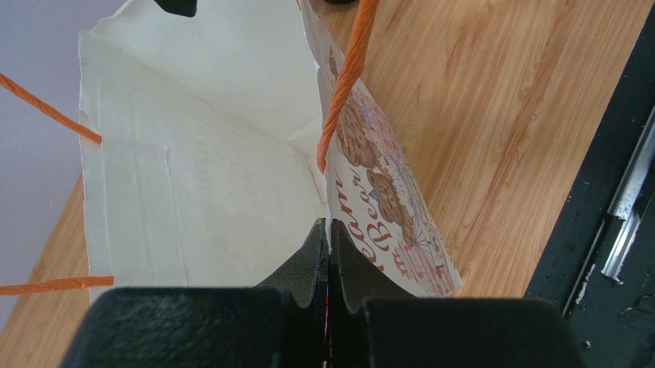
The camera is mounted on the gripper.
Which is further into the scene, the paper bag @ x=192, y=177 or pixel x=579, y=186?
Pixel x=579, y=186 is the farther one.
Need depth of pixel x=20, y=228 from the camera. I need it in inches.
Pixel x=20, y=228 sits about 21.9 inches away.
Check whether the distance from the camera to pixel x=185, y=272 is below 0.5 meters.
Yes.
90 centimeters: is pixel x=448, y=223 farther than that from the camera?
No.
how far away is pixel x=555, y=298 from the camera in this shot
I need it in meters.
Pixel x=555, y=298 sits about 0.317 meters away.
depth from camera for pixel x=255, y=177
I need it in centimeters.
28.6 centimeters or so.
